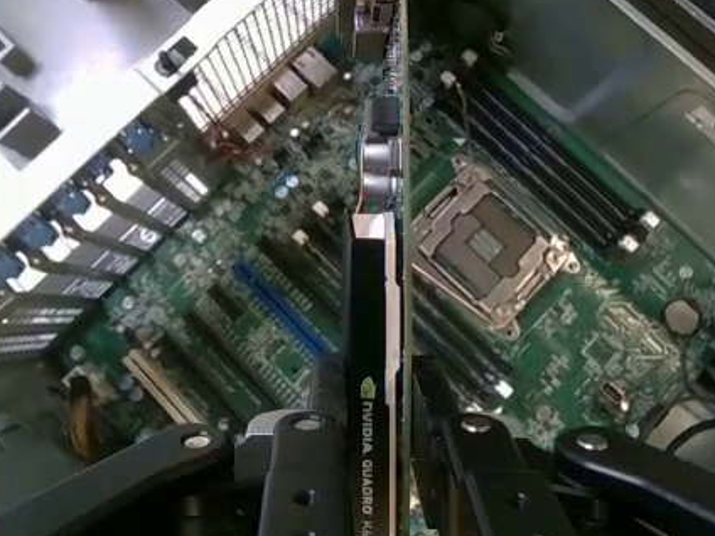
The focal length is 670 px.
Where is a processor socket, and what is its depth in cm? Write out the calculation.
Location: (484, 253)
Opposite edges: (432, 201), (534, 295)
Size in pixels = sqrt((534 - 432)^2 + (295 - 201)^2) = 139 px
True size: about 8.3 cm
Distance = focal length * true size / size in pixels = 670 * 8.3 / 139 = 40.0 cm
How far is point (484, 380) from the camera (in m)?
0.388
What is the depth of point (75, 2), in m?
0.467
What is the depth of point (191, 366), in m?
0.393
